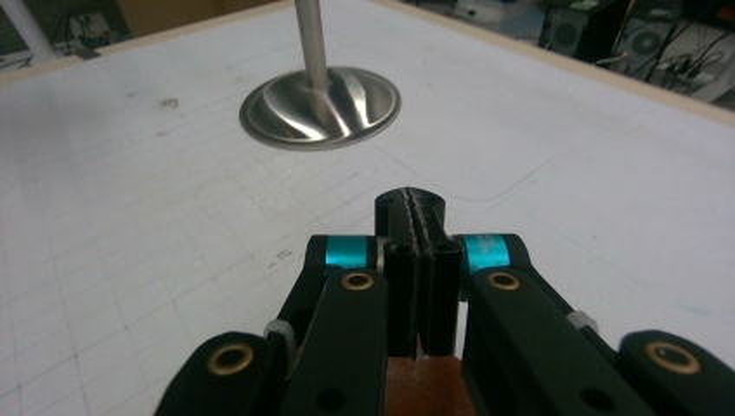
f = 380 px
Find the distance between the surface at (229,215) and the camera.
24.9 cm
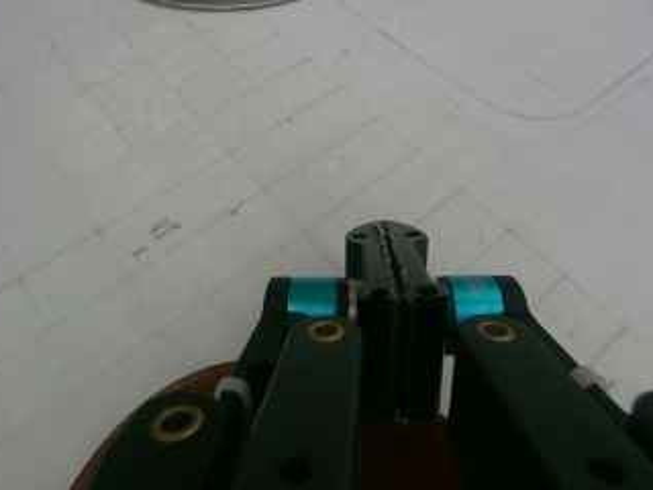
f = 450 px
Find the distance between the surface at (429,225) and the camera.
13.1 cm
